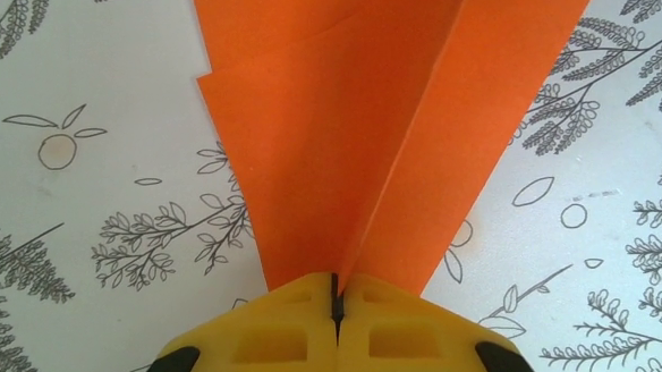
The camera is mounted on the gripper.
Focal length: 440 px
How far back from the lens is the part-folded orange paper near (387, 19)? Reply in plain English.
Its depth is about 10.1 centimeters.
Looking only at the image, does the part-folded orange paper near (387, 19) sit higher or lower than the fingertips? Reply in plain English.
In the image, the part-folded orange paper near (387, 19) appears higher than the fingertips.
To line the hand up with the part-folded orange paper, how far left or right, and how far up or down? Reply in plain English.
Adjust 1.1 centimeters right and 5.1 centimeters up.
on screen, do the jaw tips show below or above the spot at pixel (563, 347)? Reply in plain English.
In the image, the jaw tips are above the spot at pixel (563, 347).
